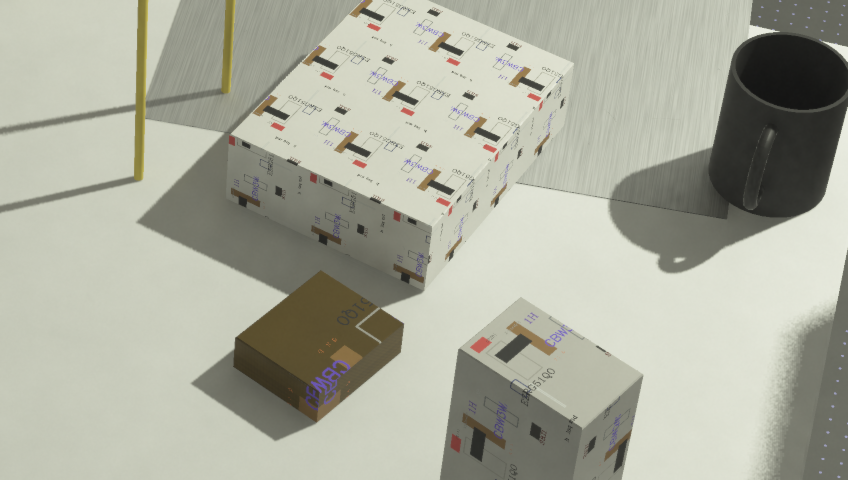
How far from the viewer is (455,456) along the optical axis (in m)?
1.743

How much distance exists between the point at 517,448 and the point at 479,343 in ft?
0.226

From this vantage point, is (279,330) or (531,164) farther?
(531,164)

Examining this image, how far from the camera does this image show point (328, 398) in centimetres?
183.0

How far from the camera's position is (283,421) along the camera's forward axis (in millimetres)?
1834

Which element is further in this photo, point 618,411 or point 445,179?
point 445,179

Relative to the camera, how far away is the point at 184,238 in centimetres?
194.9

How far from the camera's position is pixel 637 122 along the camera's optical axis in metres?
2.080

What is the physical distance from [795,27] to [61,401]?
1851 mm

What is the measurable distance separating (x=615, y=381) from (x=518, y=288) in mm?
277

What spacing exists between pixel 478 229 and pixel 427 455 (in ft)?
0.724

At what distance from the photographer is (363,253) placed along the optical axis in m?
1.940

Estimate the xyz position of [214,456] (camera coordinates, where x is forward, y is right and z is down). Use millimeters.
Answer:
(1807, -136, 140)

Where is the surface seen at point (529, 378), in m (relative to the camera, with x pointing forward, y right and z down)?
(1.671, 0.063, 0.083)

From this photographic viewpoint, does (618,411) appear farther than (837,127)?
No

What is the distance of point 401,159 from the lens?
193.5 centimetres

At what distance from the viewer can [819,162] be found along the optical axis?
1992 mm
